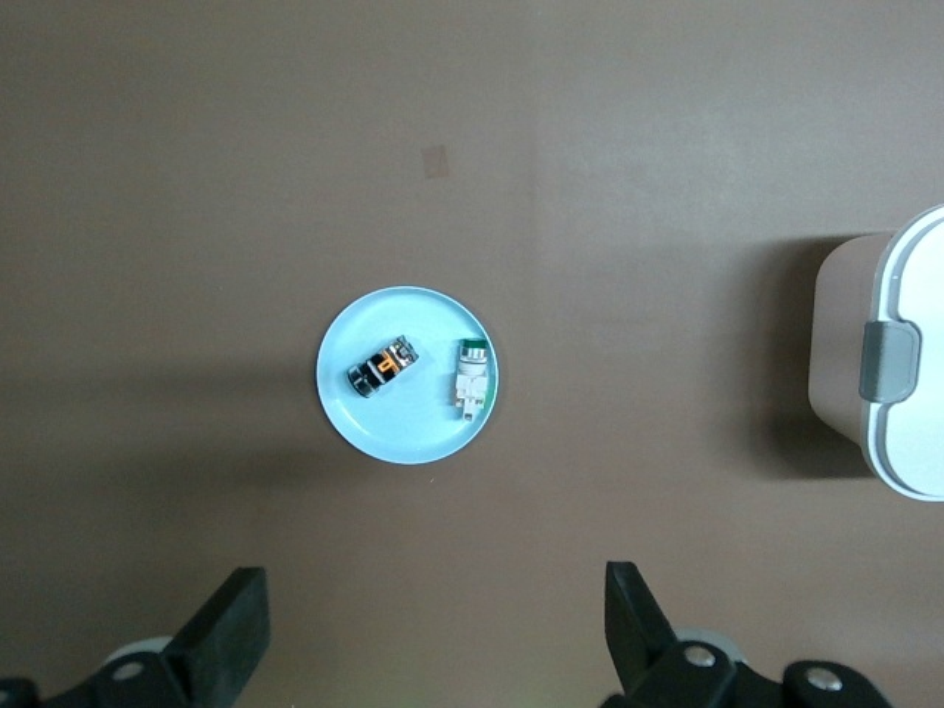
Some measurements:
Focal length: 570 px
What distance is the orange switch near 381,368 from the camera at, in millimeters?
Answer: Around 563mm.
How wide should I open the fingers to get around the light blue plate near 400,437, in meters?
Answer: Maybe 0.187m.
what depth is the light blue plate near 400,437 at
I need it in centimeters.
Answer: It's roughly 60.9cm from the lens.
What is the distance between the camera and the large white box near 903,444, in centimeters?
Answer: Around 44.8cm.
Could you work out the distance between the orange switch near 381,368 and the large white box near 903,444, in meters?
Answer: That's roughly 0.451m.
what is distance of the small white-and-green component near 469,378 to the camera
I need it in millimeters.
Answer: 567mm, roughly.
